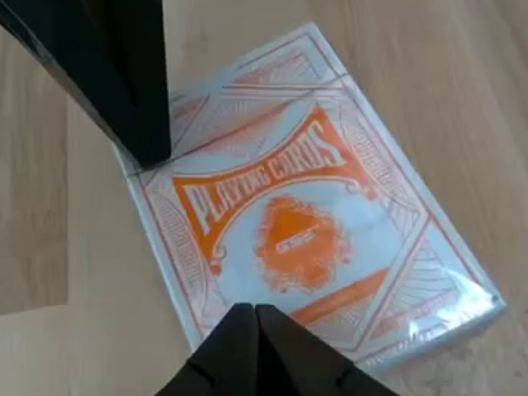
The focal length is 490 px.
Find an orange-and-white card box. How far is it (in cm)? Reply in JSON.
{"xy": [294, 218], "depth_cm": 11.8}
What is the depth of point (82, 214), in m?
0.14
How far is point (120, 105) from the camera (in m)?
0.12
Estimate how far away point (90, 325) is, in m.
0.12
